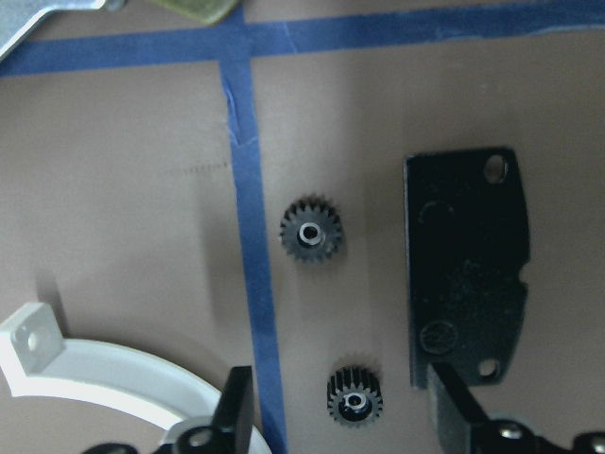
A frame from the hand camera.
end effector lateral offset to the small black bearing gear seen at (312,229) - left 1 centimetre
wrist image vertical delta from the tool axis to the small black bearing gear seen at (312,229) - up 6 centimetres
